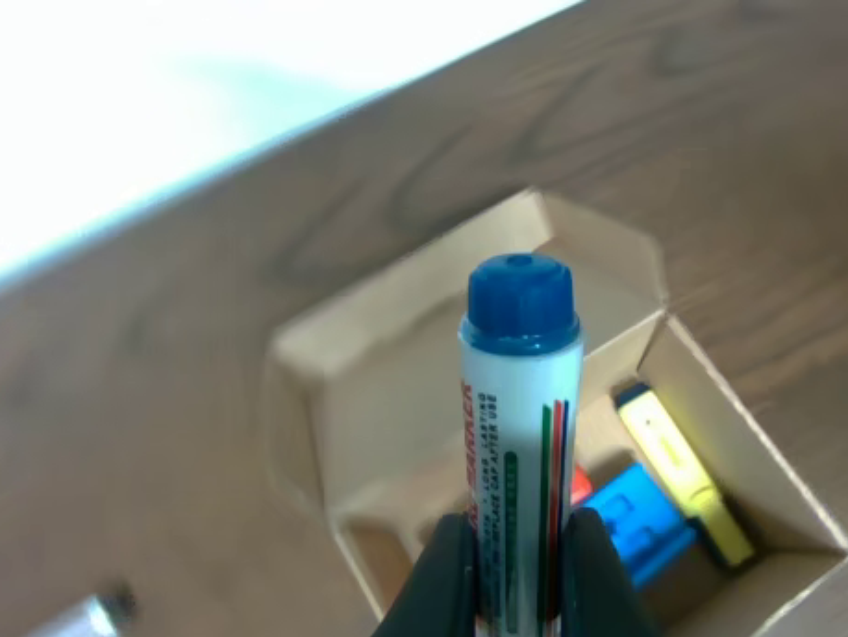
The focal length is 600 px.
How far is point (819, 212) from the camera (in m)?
0.425
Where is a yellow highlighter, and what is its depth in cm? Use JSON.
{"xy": [652, 426], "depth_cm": 36.6}
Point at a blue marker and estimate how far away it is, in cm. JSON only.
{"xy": [521, 326], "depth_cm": 7.1}
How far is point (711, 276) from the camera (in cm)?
41.2
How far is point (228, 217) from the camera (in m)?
0.446
